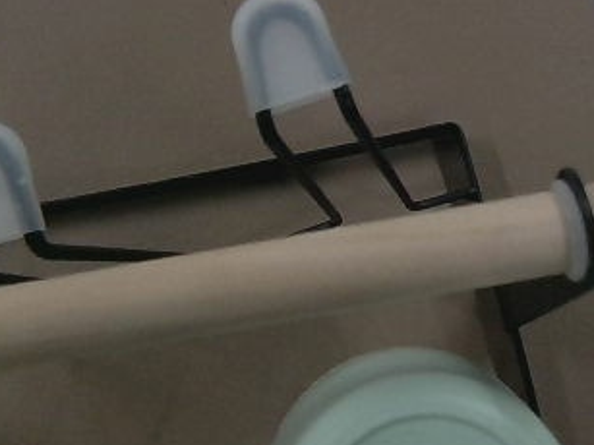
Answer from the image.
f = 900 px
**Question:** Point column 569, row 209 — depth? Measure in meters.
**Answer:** About 0.14 meters

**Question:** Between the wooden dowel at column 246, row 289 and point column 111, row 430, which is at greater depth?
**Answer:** Point column 111, row 430

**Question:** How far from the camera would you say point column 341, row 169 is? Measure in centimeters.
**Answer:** About 34 centimeters

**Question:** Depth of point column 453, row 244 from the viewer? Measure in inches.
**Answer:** About 6 inches

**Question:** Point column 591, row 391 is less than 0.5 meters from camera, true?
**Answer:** Yes

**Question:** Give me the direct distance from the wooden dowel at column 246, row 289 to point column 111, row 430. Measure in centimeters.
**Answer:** About 20 centimeters

